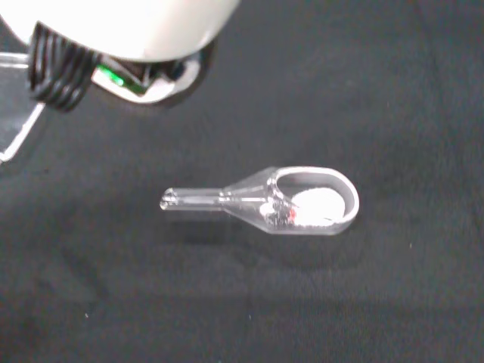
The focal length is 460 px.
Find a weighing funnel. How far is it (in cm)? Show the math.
Position in the image: (280, 200)
Edges: (159, 201), (359, 201)
Span in the image = 359 − 159 = 200 px
True span ≈ 11.2 cm
Depth = focal length × true span / span in the image = 460 × 11.2 / 200 = 25.8 cm
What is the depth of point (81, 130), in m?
0.31
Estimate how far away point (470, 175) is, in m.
0.27
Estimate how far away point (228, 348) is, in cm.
21.8
